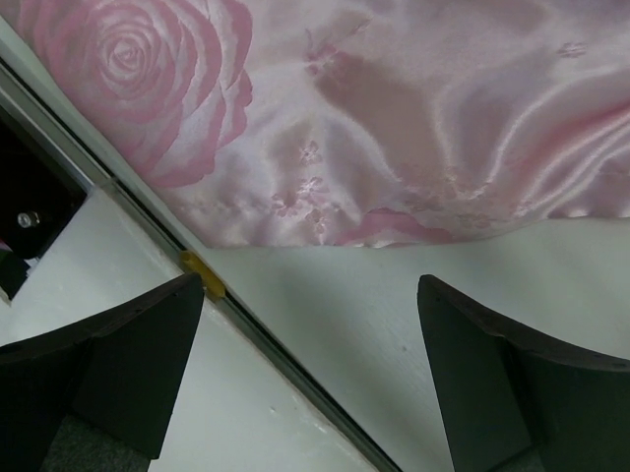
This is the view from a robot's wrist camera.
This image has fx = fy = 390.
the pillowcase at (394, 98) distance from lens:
21 centimetres
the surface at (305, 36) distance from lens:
21 centimetres
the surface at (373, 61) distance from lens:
21 centimetres
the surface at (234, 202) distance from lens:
24 centimetres
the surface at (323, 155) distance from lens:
22 centimetres
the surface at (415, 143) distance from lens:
21 centimetres
